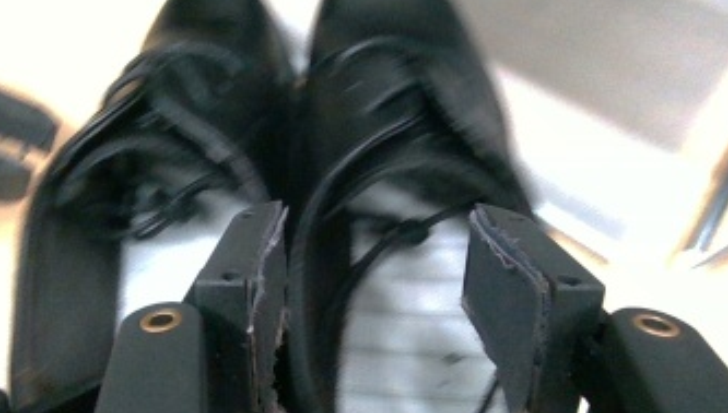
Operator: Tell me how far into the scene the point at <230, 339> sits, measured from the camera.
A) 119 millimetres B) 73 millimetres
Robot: B
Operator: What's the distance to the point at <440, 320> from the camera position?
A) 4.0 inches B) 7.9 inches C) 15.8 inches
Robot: B
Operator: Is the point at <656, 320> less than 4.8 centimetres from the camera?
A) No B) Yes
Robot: A
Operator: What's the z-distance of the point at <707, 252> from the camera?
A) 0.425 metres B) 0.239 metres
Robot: B
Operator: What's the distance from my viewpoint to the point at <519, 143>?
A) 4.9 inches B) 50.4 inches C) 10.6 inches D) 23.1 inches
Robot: C
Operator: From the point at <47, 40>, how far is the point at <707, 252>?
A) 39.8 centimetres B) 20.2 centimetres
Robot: A
